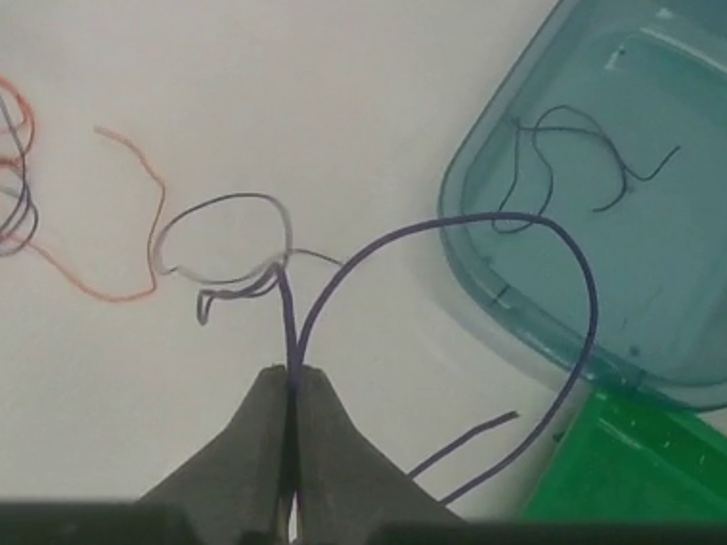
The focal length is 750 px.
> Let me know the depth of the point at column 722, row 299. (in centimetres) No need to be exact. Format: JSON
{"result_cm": 59}
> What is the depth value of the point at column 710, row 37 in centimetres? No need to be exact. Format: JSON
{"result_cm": 66}
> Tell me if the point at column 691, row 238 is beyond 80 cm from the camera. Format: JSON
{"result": false}
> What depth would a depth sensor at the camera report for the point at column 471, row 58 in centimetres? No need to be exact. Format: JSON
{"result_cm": 65}
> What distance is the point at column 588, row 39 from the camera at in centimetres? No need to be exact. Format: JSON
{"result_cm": 66}
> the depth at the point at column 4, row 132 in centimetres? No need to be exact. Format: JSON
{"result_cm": 57}
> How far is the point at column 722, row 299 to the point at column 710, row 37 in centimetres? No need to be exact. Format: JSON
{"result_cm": 23}
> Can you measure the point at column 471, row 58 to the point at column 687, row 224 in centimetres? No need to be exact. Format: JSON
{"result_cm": 22}
